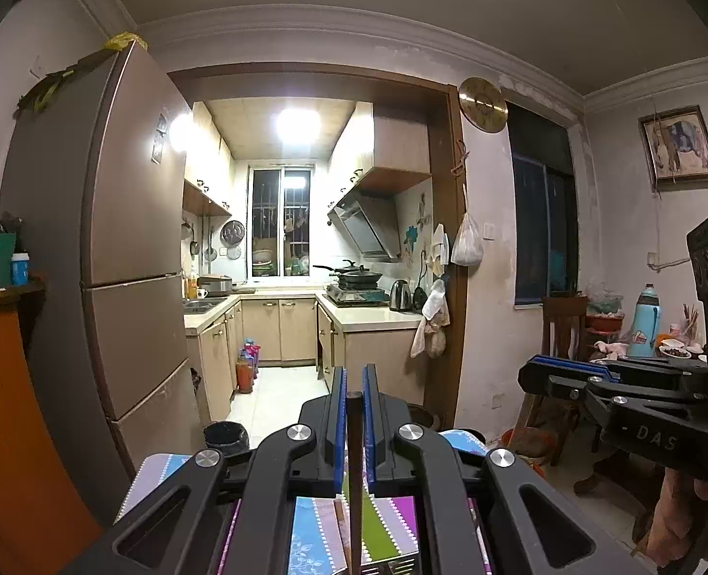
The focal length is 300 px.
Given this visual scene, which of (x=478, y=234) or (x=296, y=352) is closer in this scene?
(x=478, y=234)

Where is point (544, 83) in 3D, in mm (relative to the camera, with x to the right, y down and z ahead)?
(1357, -1469, 1435)

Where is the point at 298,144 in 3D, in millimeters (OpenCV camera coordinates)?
(-566, -1482, 2810)

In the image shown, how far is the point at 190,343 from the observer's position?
4.741 feet

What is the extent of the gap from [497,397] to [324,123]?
8.195 ft

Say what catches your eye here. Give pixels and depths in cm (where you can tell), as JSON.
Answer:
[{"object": "chair", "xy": [565, 324], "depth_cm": 159.6}, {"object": "brown chopstick", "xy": [354, 499]}]

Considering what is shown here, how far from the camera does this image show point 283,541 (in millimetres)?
44

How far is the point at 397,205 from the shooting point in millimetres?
2288

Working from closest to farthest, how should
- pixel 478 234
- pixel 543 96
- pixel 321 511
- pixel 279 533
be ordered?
pixel 279 533, pixel 321 511, pixel 478 234, pixel 543 96

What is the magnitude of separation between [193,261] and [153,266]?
2206 millimetres

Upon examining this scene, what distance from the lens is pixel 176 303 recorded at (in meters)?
0.990

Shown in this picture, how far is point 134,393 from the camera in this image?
0.637 m

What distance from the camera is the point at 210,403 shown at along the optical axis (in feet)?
5.023

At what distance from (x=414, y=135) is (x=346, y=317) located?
117.6cm

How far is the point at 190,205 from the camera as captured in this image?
91.06 inches

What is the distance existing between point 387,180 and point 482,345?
1.169 metres

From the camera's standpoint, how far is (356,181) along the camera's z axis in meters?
1.916

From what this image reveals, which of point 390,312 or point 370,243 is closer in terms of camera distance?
point 390,312
